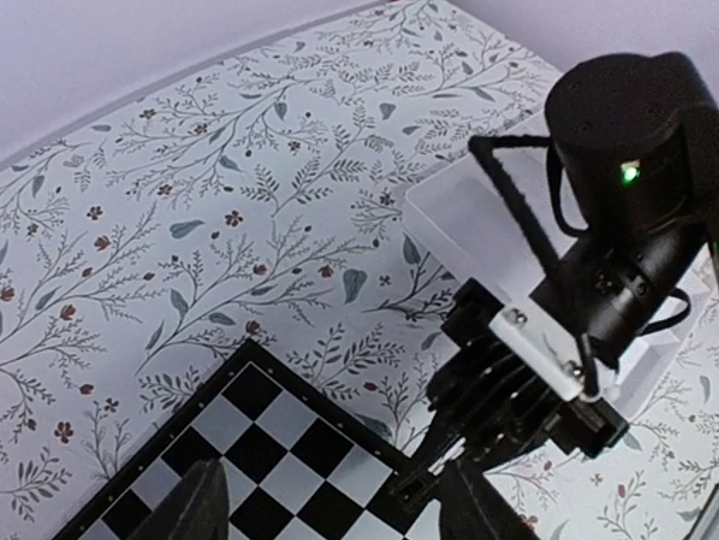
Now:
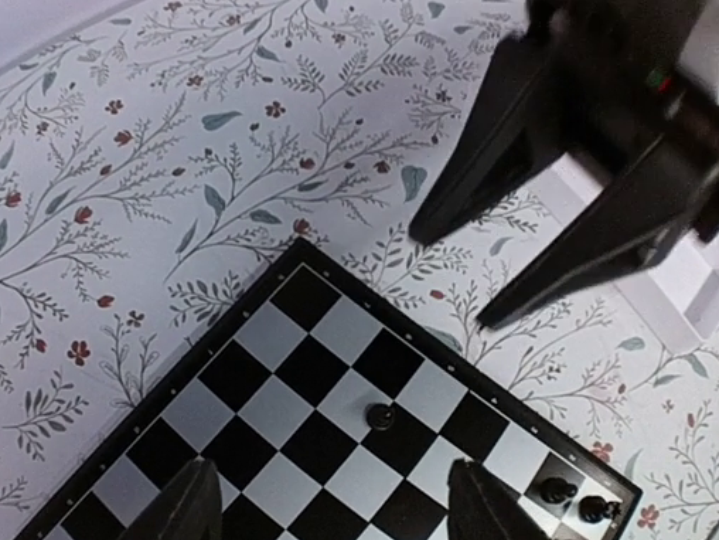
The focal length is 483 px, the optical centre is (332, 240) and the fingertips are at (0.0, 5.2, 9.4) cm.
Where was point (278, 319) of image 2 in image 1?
[228, 410]
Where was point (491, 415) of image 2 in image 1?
[414, 493]
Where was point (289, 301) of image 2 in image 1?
[238, 394]
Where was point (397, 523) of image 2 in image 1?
out of view
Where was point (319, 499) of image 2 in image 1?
out of view
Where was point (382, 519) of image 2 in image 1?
out of view
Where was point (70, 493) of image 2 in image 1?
out of view
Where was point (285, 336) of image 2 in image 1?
[233, 424]
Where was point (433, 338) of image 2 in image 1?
[363, 426]
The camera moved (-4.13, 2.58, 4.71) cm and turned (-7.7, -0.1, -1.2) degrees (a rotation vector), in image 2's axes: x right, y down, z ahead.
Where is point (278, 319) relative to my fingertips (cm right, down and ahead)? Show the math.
In image 1: (228, 410)
Lens distortion: too large to triangulate
Depth by eye ≈ 28.1 cm
Right of the camera = (x - centre x) * depth / focal length = (278 - 332) * 28.1 / 483 = -3.1 cm
Down from the camera = (y - centre y) * depth / focal length = (319 - 240) * 28.1 / 483 = 4.6 cm
Offset = (right, down, depth) - fingertips = (-3.1, 4.6, 28.1) - (0.0, 5.2, 9.4) = (-3.1, -0.6, 18.7) cm
Between the fingers? no
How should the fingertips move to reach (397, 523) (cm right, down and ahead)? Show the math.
In image 1: out of view, so can't triangulate
Depth by eye ≈ 22.9 cm
Right of the camera ≈ 3.5 cm
Down from the camera ≈ 15.3 cm
Offset = (right, down, depth) - fingertips = (3.5, 15.3, 22.9) - (0.0, 5.2, 9.4) = (3.5, 10.1, 13.5) cm
Between the fingers? no
